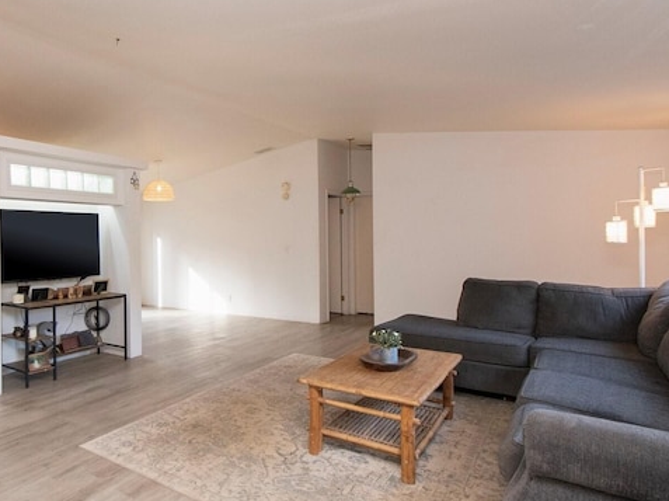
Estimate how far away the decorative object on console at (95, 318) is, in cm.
530.9
